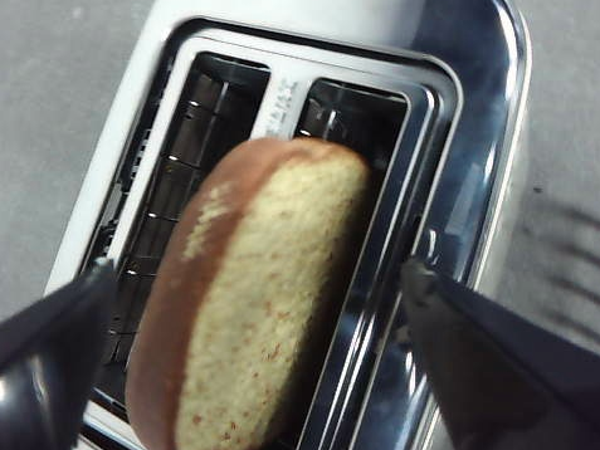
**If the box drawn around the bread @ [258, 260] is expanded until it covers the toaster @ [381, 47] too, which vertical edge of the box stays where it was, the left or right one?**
left

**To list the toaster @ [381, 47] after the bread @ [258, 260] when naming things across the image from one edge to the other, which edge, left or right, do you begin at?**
left

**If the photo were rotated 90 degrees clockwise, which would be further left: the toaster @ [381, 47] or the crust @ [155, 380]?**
the crust

